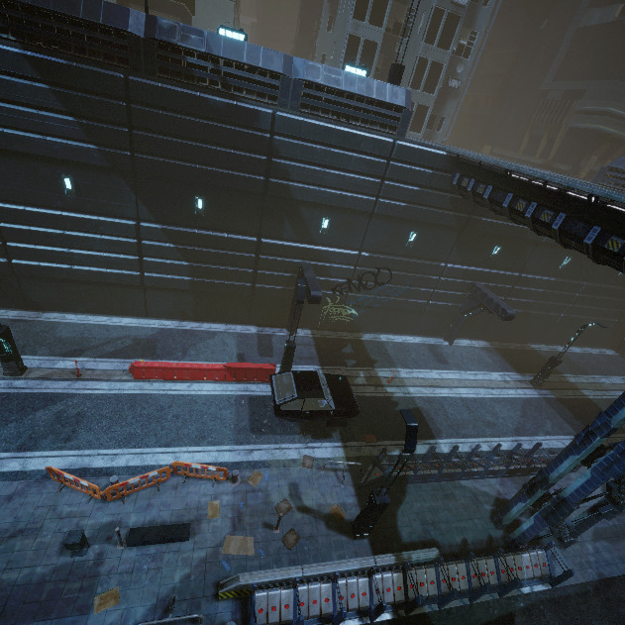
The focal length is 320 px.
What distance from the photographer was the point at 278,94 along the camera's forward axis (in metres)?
14.1

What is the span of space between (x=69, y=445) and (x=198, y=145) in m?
13.4

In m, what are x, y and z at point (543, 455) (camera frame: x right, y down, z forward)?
(12.02, 7.43, 16.54)

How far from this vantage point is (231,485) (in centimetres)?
1197

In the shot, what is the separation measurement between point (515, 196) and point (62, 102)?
738 inches

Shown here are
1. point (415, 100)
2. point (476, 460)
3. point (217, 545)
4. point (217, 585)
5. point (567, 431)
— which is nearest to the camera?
point (217, 585)

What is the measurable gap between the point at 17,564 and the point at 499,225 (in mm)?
25684

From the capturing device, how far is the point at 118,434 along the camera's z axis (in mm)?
12704

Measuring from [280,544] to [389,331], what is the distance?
15.5 meters

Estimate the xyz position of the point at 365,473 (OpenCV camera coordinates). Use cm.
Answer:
(228, 690, 1353)

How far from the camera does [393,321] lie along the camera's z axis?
74.2 ft

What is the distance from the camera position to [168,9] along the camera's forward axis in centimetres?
2549

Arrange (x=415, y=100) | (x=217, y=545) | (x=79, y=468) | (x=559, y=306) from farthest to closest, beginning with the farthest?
(x=415, y=100)
(x=559, y=306)
(x=79, y=468)
(x=217, y=545)

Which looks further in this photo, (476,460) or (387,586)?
(476,460)

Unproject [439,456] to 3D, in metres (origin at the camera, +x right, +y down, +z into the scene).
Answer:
(6.05, 6.86, 15.15)

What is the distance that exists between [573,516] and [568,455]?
21.2 ft

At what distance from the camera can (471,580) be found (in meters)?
10.7

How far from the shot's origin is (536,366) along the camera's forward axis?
23706mm

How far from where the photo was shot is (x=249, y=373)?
16.3m

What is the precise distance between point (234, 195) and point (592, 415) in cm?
2550

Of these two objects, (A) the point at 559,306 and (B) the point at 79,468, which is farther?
(A) the point at 559,306

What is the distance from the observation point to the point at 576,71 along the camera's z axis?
34.5m
